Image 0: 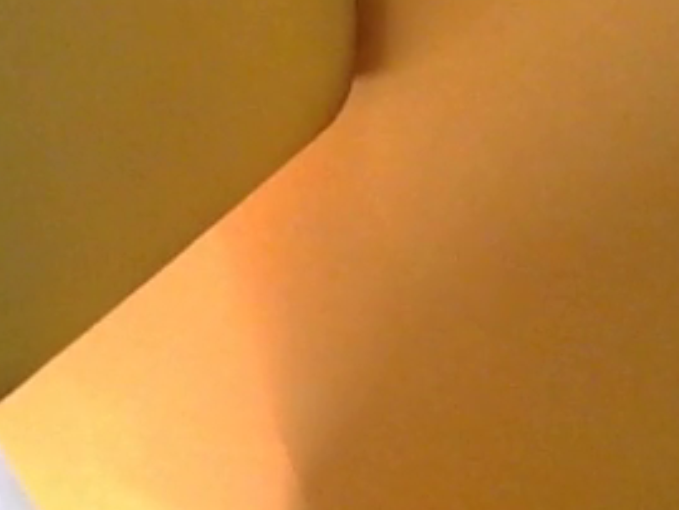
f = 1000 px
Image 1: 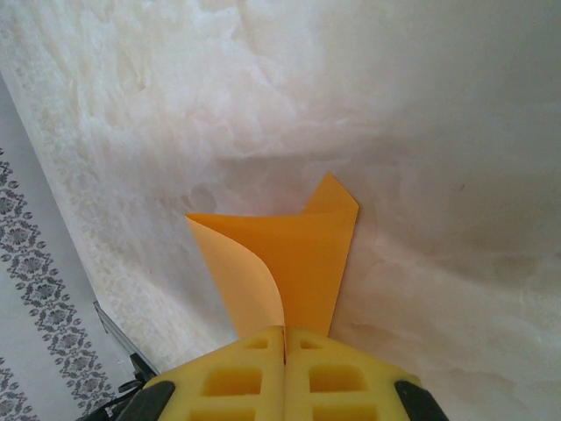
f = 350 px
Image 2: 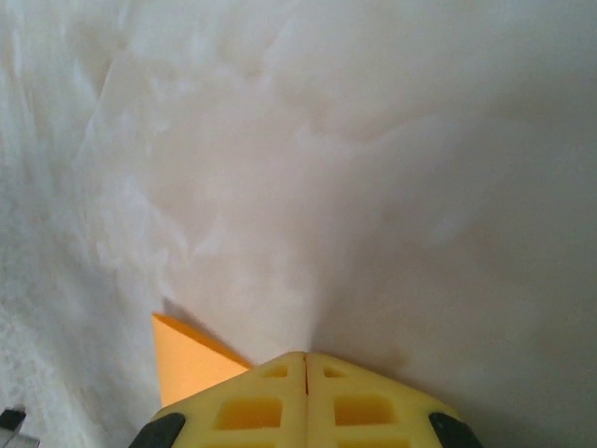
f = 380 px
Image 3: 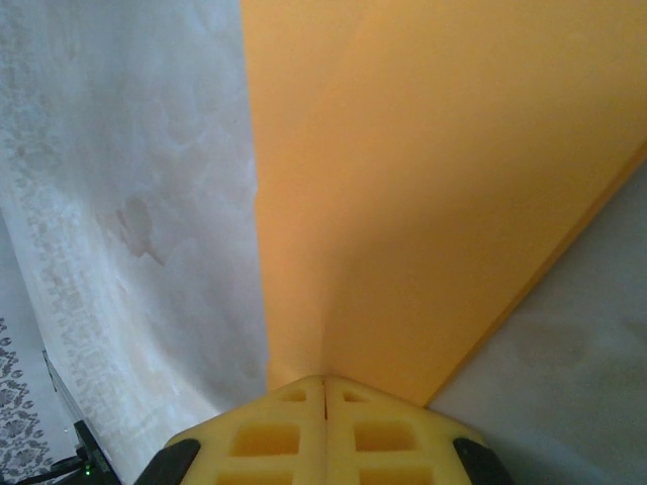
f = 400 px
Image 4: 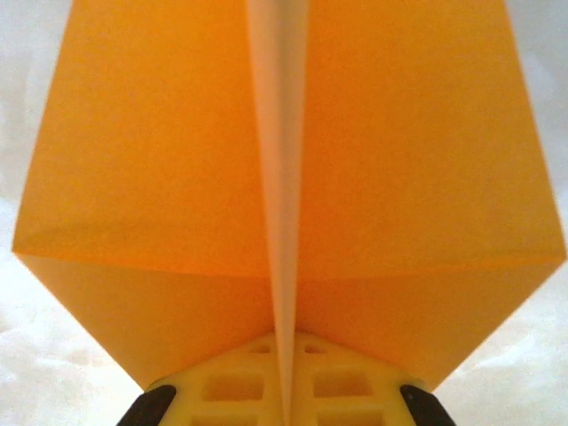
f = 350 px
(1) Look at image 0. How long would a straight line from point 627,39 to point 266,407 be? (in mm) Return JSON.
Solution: {"answer_mm": 47}
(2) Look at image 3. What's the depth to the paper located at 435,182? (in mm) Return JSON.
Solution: {"answer_mm": 61}
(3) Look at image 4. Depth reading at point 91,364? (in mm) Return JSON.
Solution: {"answer_mm": 112}
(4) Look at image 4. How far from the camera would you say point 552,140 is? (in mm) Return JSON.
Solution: {"answer_mm": 94}
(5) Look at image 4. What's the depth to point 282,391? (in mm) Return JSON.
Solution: {"answer_mm": 62}
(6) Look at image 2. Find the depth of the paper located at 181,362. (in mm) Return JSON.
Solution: {"answer_mm": 131}
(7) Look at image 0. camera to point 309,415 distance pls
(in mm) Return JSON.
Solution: {"answer_mm": 89}
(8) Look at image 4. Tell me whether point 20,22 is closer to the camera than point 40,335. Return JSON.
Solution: {"answer": true}
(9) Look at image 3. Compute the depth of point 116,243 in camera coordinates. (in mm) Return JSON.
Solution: {"answer_mm": 186}
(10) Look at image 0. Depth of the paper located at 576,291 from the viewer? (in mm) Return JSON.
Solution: {"answer_mm": 70}
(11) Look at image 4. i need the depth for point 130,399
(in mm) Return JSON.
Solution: {"answer_mm": 116}
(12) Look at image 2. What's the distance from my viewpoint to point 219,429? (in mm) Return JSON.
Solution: {"answer_mm": 64}
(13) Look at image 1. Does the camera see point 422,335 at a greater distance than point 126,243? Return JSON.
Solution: {"answer": false}
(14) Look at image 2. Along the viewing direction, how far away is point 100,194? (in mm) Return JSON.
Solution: {"answer_mm": 165}
